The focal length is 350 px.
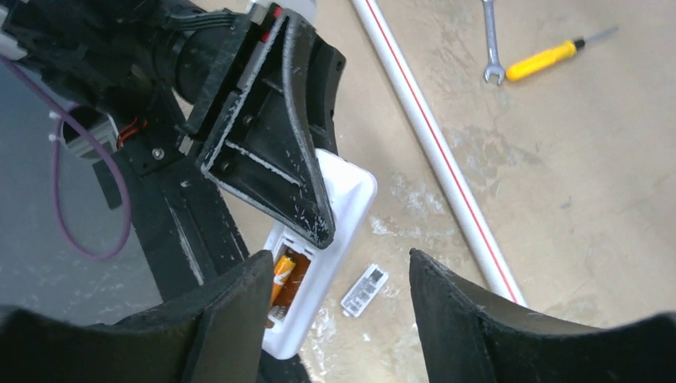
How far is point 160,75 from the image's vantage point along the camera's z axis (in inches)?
8.85

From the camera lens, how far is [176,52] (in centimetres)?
20.6

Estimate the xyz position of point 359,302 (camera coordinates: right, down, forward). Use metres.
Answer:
(0.016, 0.112, 0.363)

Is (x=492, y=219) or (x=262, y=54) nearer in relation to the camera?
(x=262, y=54)

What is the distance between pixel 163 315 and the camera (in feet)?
0.24

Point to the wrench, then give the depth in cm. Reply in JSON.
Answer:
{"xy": [489, 36], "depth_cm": 42.2}

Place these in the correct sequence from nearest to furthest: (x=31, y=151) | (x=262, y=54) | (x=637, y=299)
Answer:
(x=262, y=54) < (x=637, y=299) < (x=31, y=151)

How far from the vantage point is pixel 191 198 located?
40.6 centimetres

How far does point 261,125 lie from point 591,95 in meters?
0.40

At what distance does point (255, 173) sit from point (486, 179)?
28.3cm

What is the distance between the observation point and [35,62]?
29.1cm

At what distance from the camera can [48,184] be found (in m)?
0.42

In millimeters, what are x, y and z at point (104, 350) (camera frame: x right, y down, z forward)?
(-32, 21, 46)

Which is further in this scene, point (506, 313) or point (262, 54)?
point (262, 54)

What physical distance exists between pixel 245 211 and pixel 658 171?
463mm

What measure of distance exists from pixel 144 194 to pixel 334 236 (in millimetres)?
318

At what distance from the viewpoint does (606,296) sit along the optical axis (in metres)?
0.35

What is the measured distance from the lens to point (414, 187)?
0.39 m
